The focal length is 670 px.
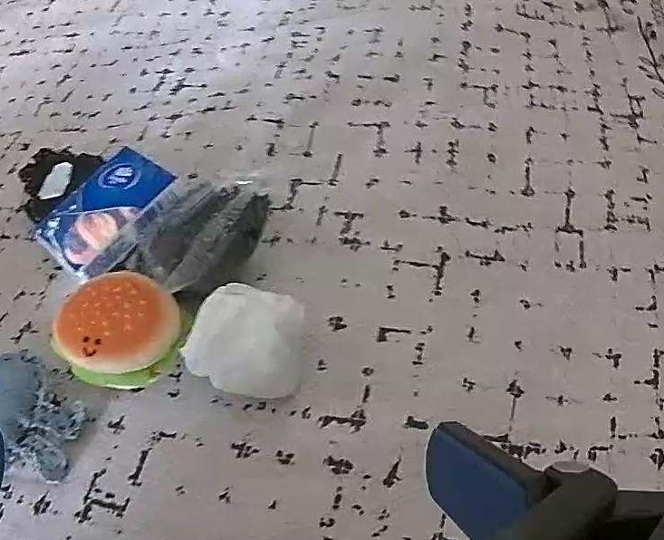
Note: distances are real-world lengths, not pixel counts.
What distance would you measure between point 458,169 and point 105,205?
0.18 meters

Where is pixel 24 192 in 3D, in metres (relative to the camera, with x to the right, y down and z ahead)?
(-0.188, -0.048, 0.384)

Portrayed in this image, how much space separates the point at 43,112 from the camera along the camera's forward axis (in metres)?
0.47

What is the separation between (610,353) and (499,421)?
56mm

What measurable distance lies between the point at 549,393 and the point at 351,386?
3.14 inches

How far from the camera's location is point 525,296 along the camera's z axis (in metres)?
0.28

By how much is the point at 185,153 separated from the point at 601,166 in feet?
0.76

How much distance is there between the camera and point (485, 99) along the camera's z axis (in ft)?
1.22

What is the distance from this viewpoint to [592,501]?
0.271ft

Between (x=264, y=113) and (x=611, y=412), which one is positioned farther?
(x=264, y=113)

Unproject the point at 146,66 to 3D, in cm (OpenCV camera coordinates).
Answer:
(-13.7, -15.5, 48.2)

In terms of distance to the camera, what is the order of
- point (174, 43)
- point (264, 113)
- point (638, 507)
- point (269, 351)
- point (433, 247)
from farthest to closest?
point (174, 43) → point (264, 113) → point (433, 247) → point (269, 351) → point (638, 507)

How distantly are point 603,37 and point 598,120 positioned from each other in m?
0.10

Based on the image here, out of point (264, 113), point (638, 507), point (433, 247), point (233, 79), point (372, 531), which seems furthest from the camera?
point (233, 79)

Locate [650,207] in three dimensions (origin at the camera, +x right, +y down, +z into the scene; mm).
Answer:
(157, -29, 304)

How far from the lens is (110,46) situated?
1.684 feet

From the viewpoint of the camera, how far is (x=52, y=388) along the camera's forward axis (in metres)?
0.29

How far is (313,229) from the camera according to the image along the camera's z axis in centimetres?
32.5

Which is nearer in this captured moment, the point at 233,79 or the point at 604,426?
the point at 604,426

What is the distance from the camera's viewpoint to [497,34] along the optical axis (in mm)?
412

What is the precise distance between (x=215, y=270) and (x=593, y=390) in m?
0.17

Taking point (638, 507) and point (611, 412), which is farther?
point (611, 412)

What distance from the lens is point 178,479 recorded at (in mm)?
251
